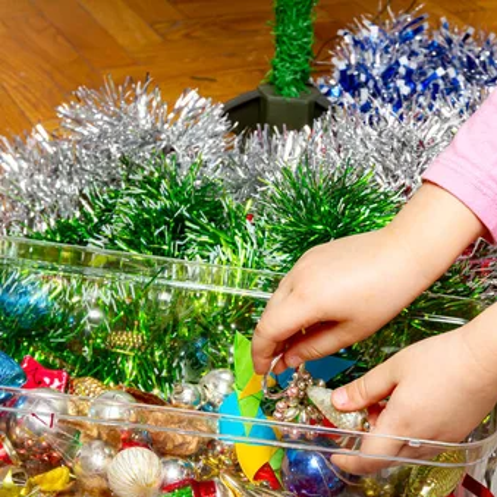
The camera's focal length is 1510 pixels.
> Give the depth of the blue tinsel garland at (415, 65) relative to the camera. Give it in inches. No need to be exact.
Approx. 65 in.
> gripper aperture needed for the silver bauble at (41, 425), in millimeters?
Approx. 54 mm.
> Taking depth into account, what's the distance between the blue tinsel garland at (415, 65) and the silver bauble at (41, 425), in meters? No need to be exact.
Approx. 0.67 m.
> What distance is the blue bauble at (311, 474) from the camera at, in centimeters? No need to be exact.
Approx. 115 cm.
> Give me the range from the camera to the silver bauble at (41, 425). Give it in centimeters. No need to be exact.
Approx. 115 cm.
